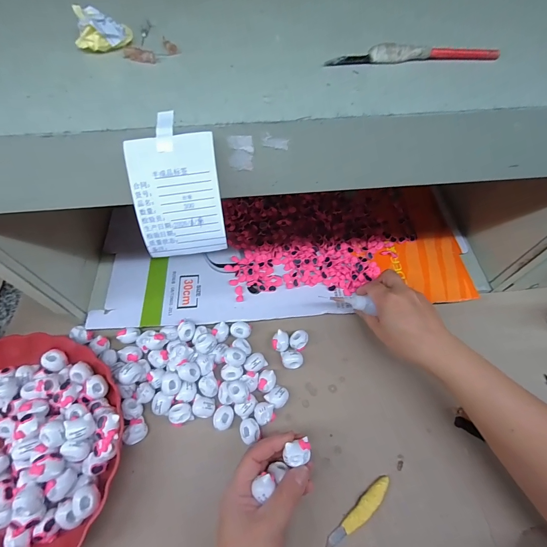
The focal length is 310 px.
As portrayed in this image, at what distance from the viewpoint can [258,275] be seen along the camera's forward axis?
1.414 feet

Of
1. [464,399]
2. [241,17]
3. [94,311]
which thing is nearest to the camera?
[241,17]

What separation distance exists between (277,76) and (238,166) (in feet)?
0.218

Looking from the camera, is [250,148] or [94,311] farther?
[94,311]

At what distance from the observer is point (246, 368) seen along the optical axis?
1.212ft

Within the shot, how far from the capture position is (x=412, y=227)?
0.475 metres

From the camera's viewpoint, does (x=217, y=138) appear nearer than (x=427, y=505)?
Yes

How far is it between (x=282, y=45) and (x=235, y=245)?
0.272m

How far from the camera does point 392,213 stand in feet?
1.621

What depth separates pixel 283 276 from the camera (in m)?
0.433

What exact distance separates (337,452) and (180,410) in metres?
0.180

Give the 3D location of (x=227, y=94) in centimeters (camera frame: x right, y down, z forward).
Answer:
(-3.0, -11.6, 19.9)

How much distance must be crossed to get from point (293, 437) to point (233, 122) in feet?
0.910

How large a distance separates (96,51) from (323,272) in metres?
0.328

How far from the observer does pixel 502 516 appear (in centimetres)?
31.6

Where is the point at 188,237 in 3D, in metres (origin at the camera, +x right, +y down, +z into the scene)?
(-0.055, -0.023, 0.200)

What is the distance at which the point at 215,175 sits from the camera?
188 mm

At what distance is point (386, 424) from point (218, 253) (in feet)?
1.018

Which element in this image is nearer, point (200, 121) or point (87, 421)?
point (200, 121)

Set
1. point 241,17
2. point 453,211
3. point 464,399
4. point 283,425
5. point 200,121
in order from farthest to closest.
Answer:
point 453,211 → point 283,425 → point 464,399 → point 241,17 → point 200,121

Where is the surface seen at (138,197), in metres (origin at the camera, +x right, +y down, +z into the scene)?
(-0.081, -0.045, 0.185)

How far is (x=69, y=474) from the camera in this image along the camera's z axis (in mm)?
303

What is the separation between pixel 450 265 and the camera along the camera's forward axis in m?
0.439
